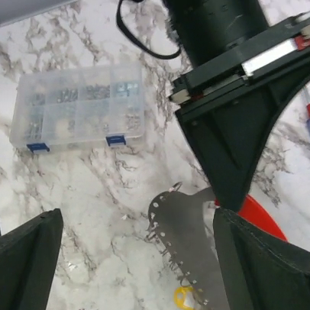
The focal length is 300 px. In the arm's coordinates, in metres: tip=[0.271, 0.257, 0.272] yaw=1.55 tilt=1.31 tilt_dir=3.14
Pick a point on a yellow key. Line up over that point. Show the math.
Yellow key: at (185, 298)
Going straight down, the gripper lands at: (160, 279)
Offset right in the image ~ 0.030 m
Offset up in the image ~ -0.023 m
Image right, in the arm's axes = (cos(yaw), sin(yaw)) = (cos(1.55), sin(1.55)) = (0.021, 1.000)
Image up, in the arm's axes = (-sin(yaw), cos(yaw)) = (-1.000, 0.021)
Move = offset right * image right + offset up * image up = 0.030 * (0.021, 1.000) + (-0.023) * (-1.000, 0.021) = (0.024, 0.030) m
Goal = tip + move = (0.271, 0.257) + (0.024, 0.030) = (0.295, 0.287) m
Distance to move = sqrt(0.024**2 + 0.030**2) = 0.038 m
Lined up to begin with (within 0.02 m)? 0.038 >= 0.02, so no
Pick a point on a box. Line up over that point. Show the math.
Box: at (78, 108)
Going straight down, the gripper lands at: (160, 279)
Offset right in the image ~ -0.114 m
Offset up in the image ~ 0.240 m
Image right, in the arm's axes = (cos(yaw), sin(yaw)) = (cos(1.55), sin(1.55)) = (0.021, 1.000)
Image up, in the arm's axes = (-sin(yaw), cos(yaw)) = (-1.000, 0.021)
Move = offset right * image right + offset up * image up = -0.114 * (0.021, 1.000) + 0.240 * (-1.000, 0.021) = (-0.242, -0.109) m
Goal = tip + move = (0.271, 0.257) + (-0.242, -0.109) = (0.029, 0.148) m
Distance to move = sqrt((-0.242)**2 + (-0.109)**2) = 0.265 m
Lined up to begin with (within 0.02 m)? 0.265 >= 0.02, so no
